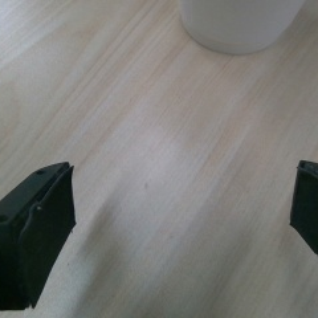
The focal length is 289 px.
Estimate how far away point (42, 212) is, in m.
0.073
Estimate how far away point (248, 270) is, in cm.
11.8
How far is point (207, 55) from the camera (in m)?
0.158
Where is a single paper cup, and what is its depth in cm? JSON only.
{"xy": [240, 23], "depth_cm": 13.7}
